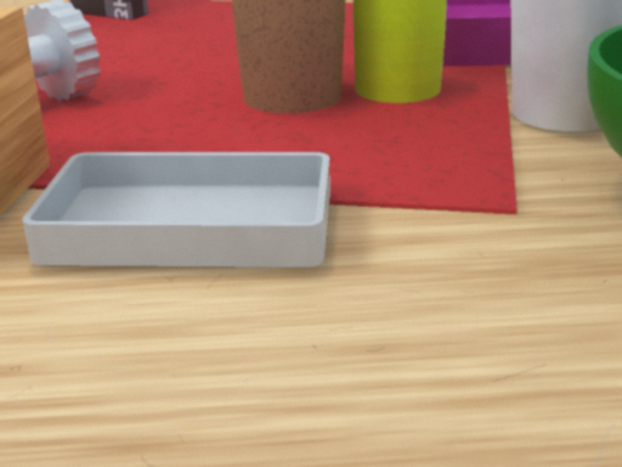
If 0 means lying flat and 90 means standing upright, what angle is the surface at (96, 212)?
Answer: about 0°
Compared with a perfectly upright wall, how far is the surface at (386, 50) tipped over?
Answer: about 1°
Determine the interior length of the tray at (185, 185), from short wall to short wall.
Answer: about 9.4 centimeters
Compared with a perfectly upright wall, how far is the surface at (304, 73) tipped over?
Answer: about 3°
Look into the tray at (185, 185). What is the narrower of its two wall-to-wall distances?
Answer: about 5.6 centimeters
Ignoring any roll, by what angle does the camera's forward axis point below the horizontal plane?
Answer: about 28°
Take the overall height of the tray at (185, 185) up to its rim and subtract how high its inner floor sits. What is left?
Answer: about 1.3 centimeters
